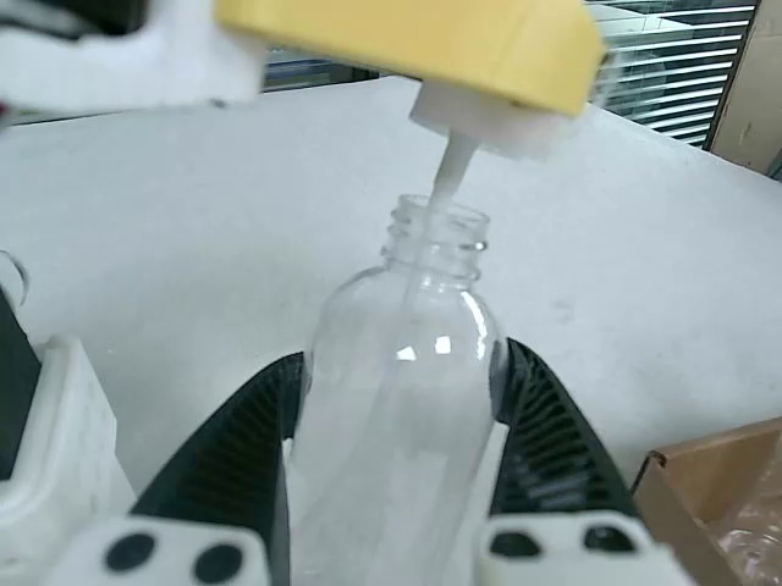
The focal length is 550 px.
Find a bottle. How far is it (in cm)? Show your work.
Location: (406, 360)
Endpoints: (304, 383), (491, 411)
Apparent size = sqrt((491 - 304)^2 + (411 - 383)^2) = 189 px
True size: about 4.3 cm
Depth = focal length * true size / apparent size = 550 * 4.3 / 189 = 12.5 cm
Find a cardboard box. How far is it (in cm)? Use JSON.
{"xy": [693, 482], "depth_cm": 19.0}
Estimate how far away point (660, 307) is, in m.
0.331
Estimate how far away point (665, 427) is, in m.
0.260
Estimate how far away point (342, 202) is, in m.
0.399
